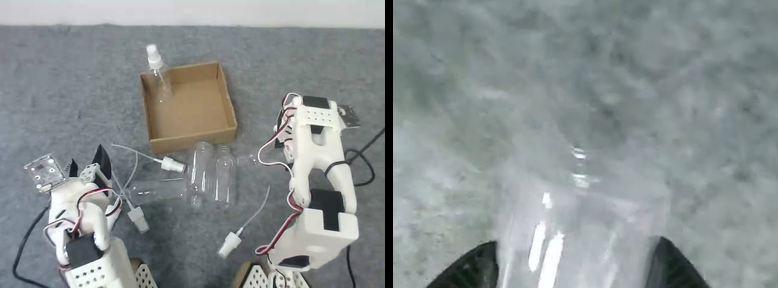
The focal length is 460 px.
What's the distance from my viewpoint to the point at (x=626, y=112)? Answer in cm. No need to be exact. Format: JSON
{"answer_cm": 14}
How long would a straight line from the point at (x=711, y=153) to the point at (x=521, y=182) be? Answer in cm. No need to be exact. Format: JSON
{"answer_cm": 6}
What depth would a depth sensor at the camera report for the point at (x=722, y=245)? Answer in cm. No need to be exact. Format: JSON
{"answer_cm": 16}
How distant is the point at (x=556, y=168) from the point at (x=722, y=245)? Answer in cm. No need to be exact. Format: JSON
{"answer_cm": 6}
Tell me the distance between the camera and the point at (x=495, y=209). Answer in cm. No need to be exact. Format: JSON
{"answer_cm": 16}
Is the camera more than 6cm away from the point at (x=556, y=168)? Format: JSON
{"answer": true}
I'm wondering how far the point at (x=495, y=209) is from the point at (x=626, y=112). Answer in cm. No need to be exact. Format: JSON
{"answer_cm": 6}
